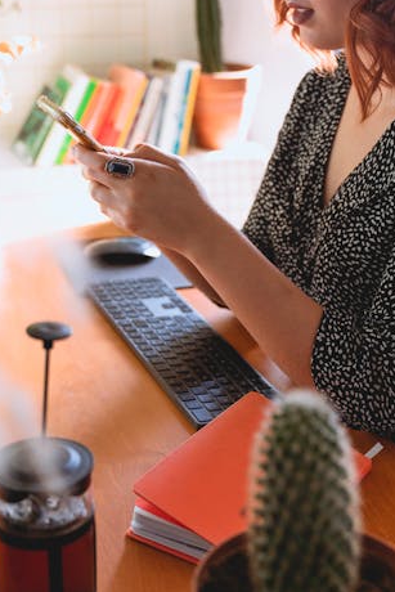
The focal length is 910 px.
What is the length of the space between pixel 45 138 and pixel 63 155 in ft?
0.24

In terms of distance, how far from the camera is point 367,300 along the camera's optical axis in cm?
124

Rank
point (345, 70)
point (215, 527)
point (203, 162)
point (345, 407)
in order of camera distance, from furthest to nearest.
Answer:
1. point (203, 162)
2. point (345, 70)
3. point (345, 407)
4. point (215, 527)

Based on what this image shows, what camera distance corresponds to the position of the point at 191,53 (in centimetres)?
300

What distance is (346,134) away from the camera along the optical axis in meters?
1.42

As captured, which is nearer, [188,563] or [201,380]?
[188,563]

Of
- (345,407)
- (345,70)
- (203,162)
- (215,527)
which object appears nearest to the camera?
(215,527)

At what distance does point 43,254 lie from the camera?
1.60 metres

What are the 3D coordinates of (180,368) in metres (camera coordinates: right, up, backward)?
(-0.02, -0.09, -1.20)

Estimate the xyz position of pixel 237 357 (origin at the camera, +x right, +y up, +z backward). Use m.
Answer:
(0.05, -0.08, -1.24)

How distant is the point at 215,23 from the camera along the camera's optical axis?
108 inches

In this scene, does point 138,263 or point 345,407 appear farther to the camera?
point 138,263

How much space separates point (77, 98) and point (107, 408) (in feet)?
5.56

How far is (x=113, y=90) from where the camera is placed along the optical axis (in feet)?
8.68

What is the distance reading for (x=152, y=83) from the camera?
2.69m

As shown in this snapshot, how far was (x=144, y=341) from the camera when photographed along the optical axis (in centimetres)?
127

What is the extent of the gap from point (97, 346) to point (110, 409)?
0.61 ft

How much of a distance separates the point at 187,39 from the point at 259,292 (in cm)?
200

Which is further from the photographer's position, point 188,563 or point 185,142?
point 185,142

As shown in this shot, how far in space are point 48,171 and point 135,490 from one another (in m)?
1.87

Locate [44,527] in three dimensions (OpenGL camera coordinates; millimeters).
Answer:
(-109, -164, -661)

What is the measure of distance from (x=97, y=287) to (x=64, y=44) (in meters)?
1.58

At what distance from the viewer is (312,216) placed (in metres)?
1.43
